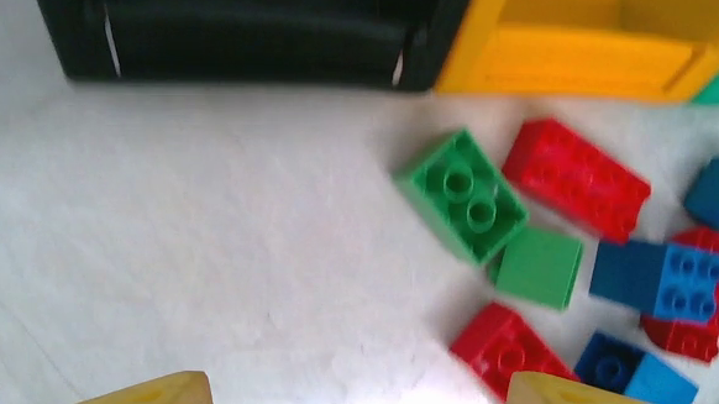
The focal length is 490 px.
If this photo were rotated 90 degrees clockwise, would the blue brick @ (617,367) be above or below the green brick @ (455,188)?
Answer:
below
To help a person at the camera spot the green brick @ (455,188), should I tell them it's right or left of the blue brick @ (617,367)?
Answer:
left
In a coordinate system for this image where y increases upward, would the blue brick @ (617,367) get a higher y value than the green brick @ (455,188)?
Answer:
no
